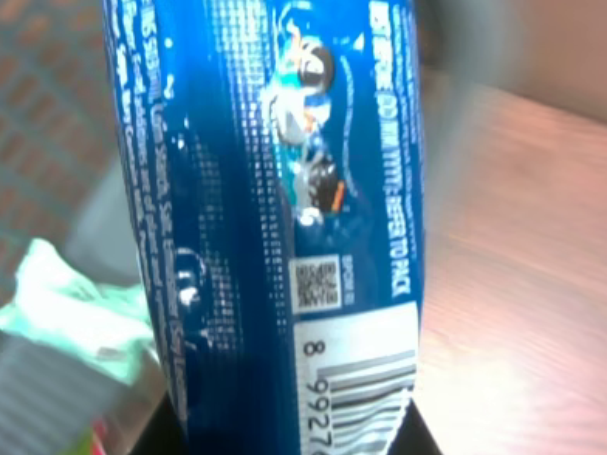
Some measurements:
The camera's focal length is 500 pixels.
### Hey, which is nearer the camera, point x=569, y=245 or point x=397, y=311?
point x=397, y=311

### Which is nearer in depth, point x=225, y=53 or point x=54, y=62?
point x=225, y=53

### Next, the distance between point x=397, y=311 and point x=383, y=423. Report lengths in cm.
1.4

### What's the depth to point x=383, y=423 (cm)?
6.6

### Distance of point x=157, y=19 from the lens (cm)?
6.4

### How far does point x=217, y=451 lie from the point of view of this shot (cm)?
6.0

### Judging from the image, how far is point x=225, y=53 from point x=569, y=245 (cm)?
47.3

